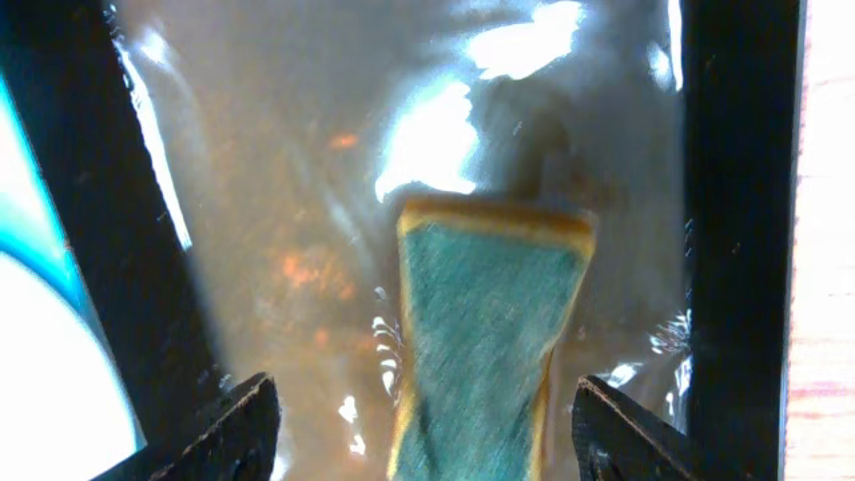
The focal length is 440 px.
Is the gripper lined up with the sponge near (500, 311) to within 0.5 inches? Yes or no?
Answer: No
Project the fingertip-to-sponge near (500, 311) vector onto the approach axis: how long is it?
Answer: About 1.5 inches
